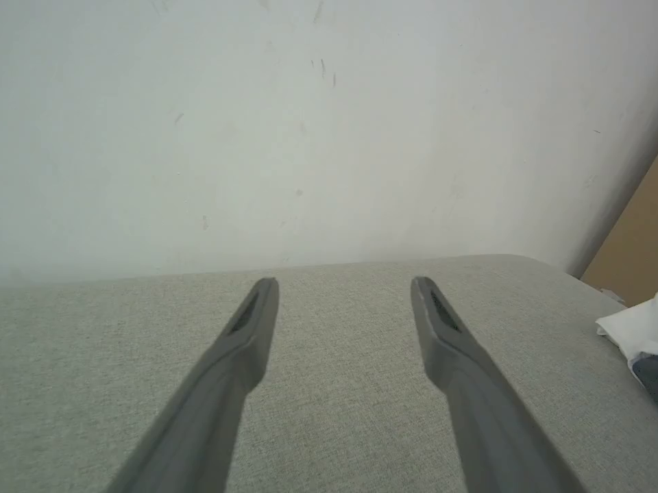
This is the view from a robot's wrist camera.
Operator: What's the distance to the pale wall at (264, 103) from the camera position?
a: 0.762 metres
b: 0.407 metres
Robot: b
Operator: What's the distance to the spot at (325, 224) from the camera position?
a: 0.803 metres
b: 0.528 metres
Robot: b
Operator: What's the distance to the spot at (628, 233) from the camera position?
a: 0.799 metres
b: 1.739 metres
c: 8.239 metres
d: 3.786 metres
Robot: a
Operator: What's the distance to the spot at (427, 212) from the camera position?
a: 0.327 metres
b: 0.603 metres
c: 0.177 metres
d: 1.111 metres
Robot: b
Operator: What's the distance to the spot at (233, 168) from the camera position?
a: 0.433 metres
b: 0.180 metres
c: 0.671 metres
d: 0.279 metres
Robot: a
Operator: What's the distance to the spot at (318, 160) from the camera position?
a: 0.470 metres
b: 0.266 metres
Robot: a
Operator: Let me check the distance from the pale wall at (264, 103) to the spot at (318, 160).
a: 0.104 metres
b: 0.207 metres
Robot: a
